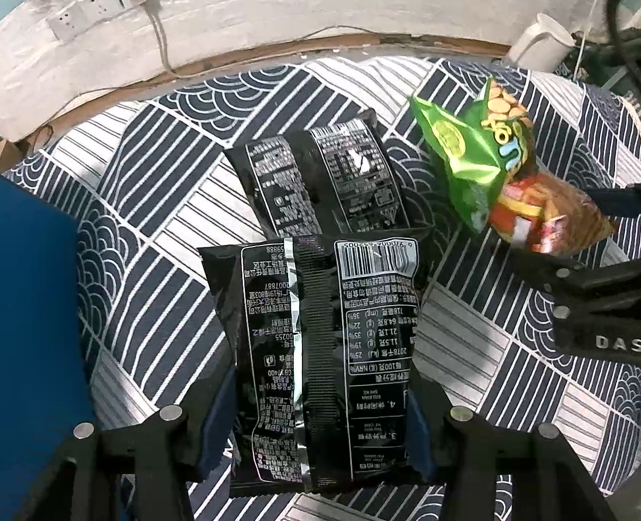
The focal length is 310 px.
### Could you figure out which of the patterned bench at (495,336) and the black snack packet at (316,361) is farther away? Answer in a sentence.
The patterned bench is more distant.

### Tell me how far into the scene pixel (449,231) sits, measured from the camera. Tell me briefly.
Approximately 19.1 cm.

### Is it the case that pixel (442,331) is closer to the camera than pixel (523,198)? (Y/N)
N.

